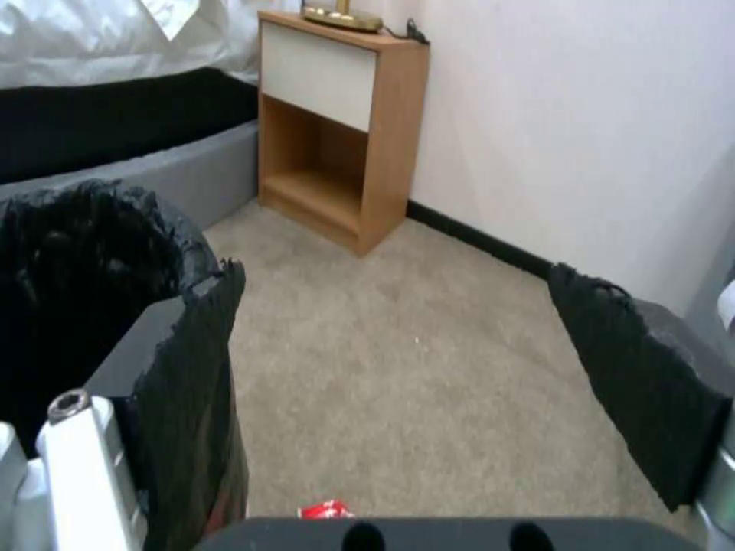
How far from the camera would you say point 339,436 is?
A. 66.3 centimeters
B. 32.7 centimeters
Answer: A
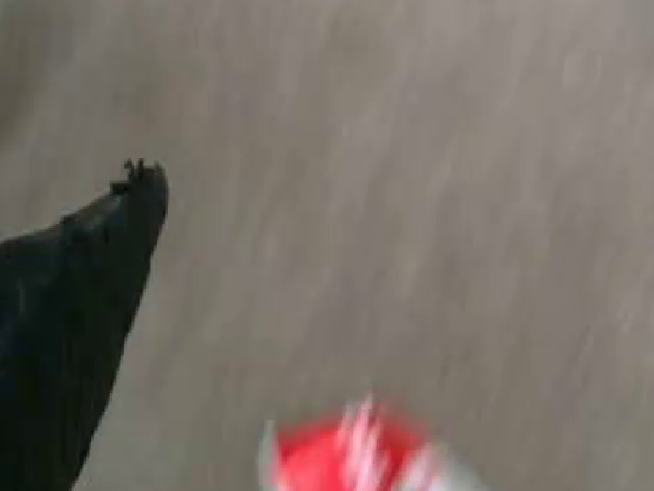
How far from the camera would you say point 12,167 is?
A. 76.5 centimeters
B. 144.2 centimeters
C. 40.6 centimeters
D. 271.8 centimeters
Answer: C
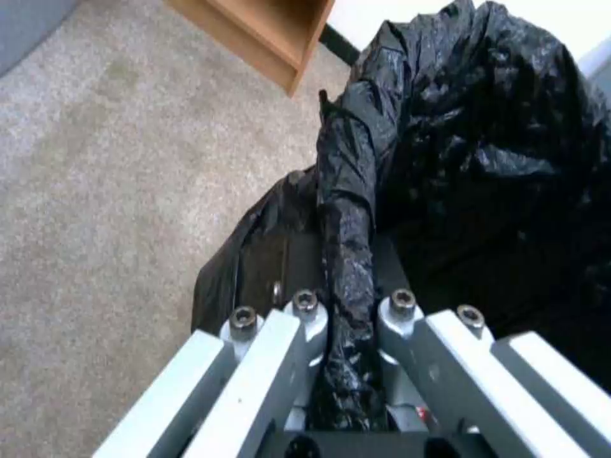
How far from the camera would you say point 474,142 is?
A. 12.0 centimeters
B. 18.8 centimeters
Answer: B
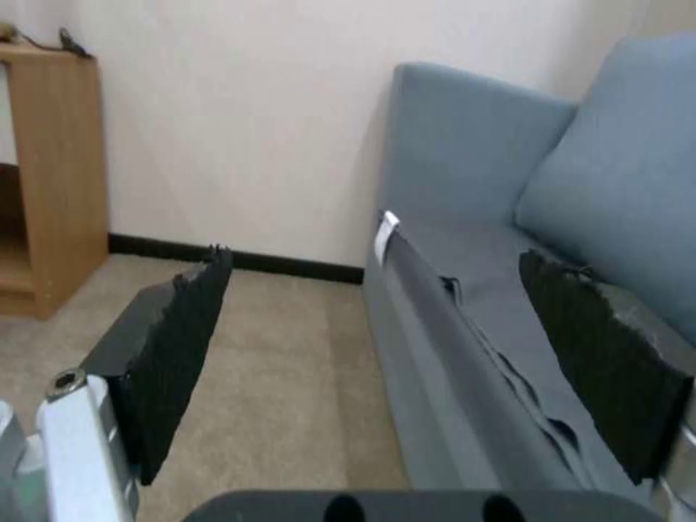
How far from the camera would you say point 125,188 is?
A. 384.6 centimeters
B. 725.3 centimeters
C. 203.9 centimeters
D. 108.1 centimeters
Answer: D
